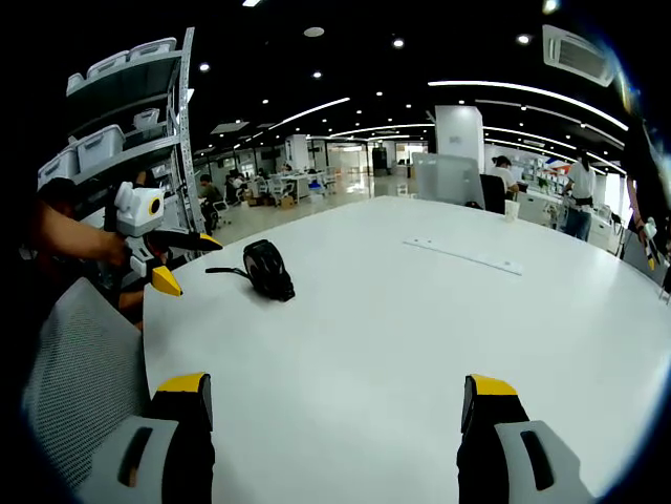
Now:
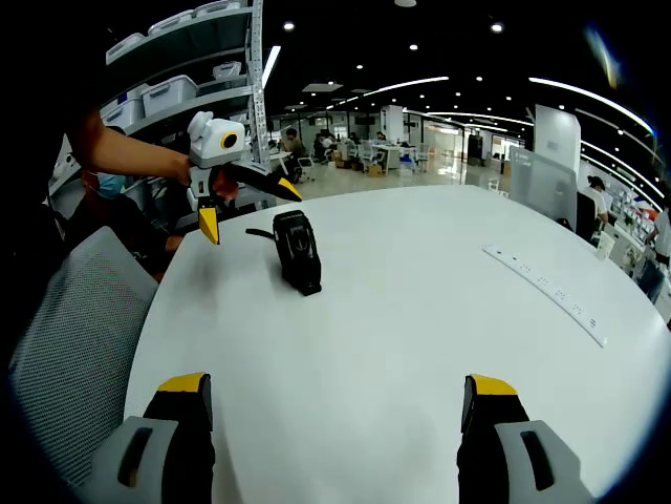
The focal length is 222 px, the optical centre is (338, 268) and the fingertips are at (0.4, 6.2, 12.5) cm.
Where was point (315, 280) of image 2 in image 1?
[288, 289]
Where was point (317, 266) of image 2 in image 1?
[287, 278]
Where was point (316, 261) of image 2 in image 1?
[285, 275]
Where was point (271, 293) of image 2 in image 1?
[253, 308]
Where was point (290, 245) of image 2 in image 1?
[266, 263]
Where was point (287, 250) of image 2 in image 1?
[263, 269]
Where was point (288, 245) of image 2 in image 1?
[264, 264]
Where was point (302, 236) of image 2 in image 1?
[274, 257]
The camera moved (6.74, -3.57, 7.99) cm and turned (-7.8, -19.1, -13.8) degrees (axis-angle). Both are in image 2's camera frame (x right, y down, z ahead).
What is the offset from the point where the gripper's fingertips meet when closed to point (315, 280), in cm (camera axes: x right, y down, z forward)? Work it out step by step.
Same point in image 1: (288, 289)
Lens distortion: small
Without the rotation = (288, 289) rotated by (7.8, 19.1, 13.8) degrees = (362, 255)
Shift in x = 362 - 315 = 47 px
Pixels from centre = 362 - 338 = 24 px
Depth = (focal length × move right - pixels from centre × move ahead) / shift = (222 × 6.74 - 24 × 7.99) / 47 = (1496.28 - 191.76) / 47 = 1304.52 / 47 = 27.8 cm
Right of the camera = (x - centre x) × depth / focal length = (315 - 338) × 27.8 / 222 = -2.9 cm
Down from the camera = (y - centre y) × depth / focal length = (280 - 268) × 27.8 / 222 = 1.5 cm
From the fingertips = (right, down, depth) - fingertips = (-2.9, 1.5, 27.8) - (0.4, 6.2, 12.5) = (-3.3, -4.7, 15.3) cm
Between the fingers? no
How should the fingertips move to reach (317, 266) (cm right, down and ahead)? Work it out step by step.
Same point in image 1: (287, 278)
Lens distortion: small
Without the rotation = (287, 278) rotated by (7.8, 19.1, 13.8) degrees = (364, 244)
Shift in x = 364 - 317 = 47 px
Pixels from centre = 364 - 338 = 26 px
Depth = (focal length × move right - pixels from centre × move ahead) / shift = (222 × 6.74 - 26 × 7.99) / 47 = (1496.28 - 207.74) / 47 = 1288.54 / 47 = 27.4 cm
Right of the camera = (x - centre x) × depth / focal length = (317 - 338) × 27.4 / 222 = -2.6 cm
Down from the camera = (y - centre y) × depth / focal length = (266 - 268) × 27.4 / 222 = -0.2 cm
From the fingertips = (right, down, depth) - fingertips = (-2.6, -0.2, 27.4) - (0.4, 6.2, 12.5) = (-3.0, -6.4, 14.9) cm
Between the fingers? no
